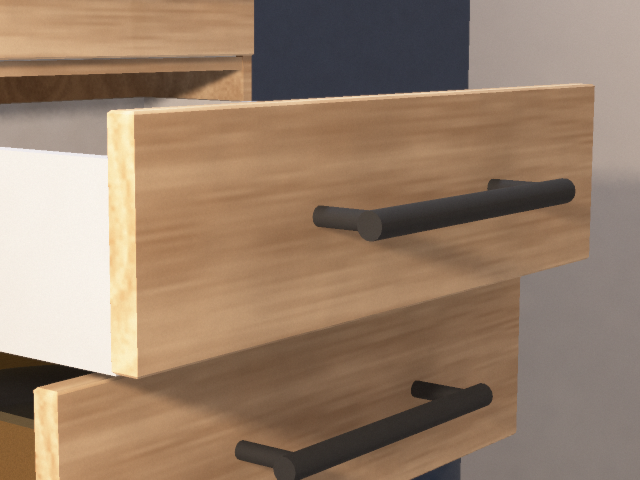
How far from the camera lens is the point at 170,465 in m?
0.528

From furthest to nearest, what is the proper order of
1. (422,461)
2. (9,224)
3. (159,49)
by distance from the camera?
(159,49), (422,461), (9,224)

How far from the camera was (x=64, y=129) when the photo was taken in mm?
812

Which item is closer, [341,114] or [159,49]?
[341,114]

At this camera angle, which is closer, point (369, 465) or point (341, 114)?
point (341, 114)

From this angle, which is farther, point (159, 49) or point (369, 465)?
point (159, 49)

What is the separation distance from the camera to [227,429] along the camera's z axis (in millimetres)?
552

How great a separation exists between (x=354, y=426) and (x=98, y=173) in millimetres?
211

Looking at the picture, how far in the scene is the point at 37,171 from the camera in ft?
1.560

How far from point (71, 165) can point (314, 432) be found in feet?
0.613

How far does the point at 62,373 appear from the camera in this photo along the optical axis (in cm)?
80.2

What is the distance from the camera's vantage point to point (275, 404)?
574mm

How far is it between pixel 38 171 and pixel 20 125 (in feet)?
1.055

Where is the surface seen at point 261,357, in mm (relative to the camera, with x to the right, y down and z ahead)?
(-23, 47, 564)

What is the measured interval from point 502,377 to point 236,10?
0.843 feet

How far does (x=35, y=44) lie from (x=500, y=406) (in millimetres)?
294

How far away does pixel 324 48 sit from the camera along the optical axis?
5.383m

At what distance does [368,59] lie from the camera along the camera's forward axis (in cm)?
553.2

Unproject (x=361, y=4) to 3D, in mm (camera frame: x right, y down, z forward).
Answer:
(161, -911, 5476)

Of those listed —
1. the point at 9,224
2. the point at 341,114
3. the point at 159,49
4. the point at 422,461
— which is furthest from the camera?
the point at 159,49

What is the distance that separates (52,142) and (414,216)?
353 millimetres

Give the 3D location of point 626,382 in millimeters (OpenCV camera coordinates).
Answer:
(248, 115, 1145)

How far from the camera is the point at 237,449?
1.824ft
